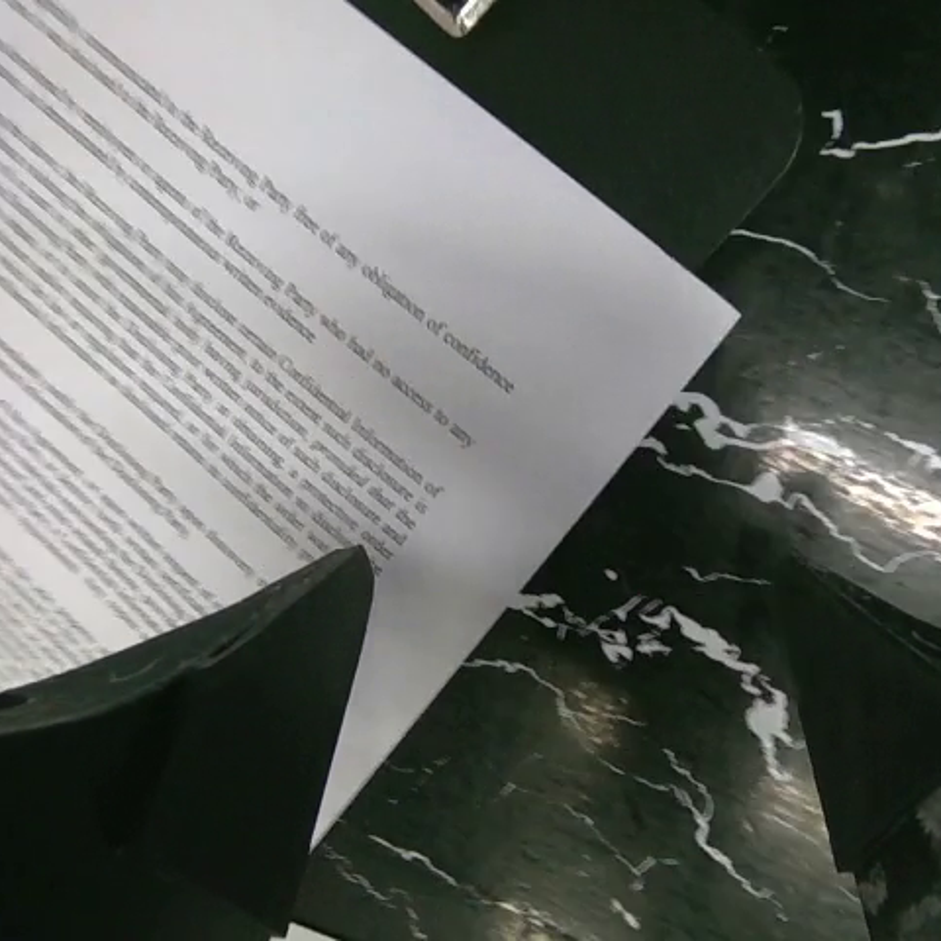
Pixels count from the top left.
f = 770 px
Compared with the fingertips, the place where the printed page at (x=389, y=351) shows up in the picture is higher.
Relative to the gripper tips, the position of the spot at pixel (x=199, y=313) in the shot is higher.
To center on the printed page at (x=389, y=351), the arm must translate left.
